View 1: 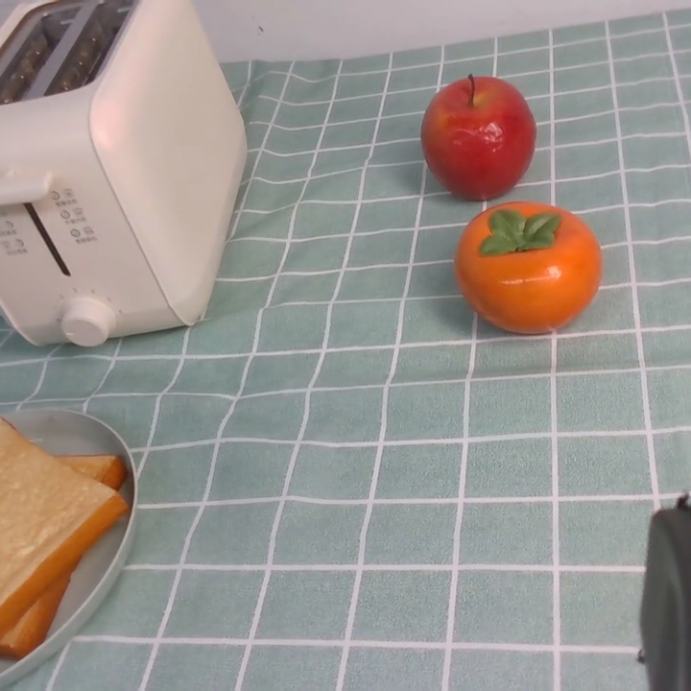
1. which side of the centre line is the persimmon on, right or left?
Right
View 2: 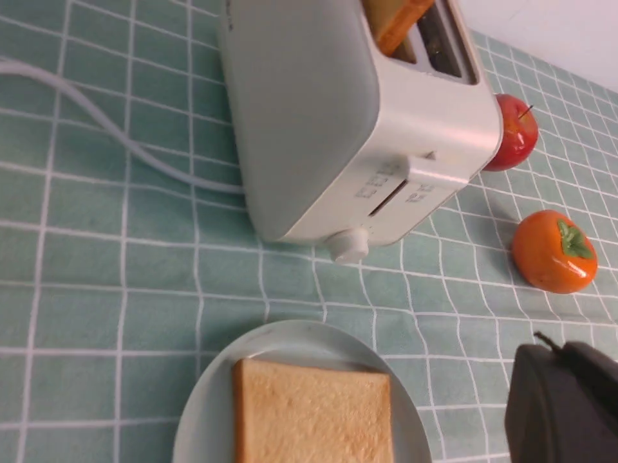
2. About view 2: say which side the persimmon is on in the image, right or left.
Right
